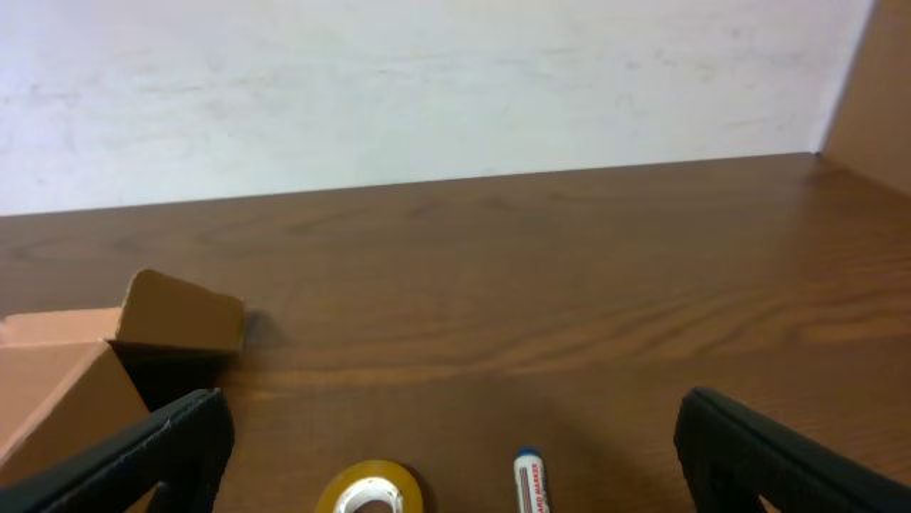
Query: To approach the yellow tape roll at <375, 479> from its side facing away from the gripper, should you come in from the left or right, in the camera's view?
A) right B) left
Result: B
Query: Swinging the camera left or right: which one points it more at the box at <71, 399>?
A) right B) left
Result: B
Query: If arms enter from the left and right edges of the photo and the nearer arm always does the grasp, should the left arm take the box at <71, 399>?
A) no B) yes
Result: B
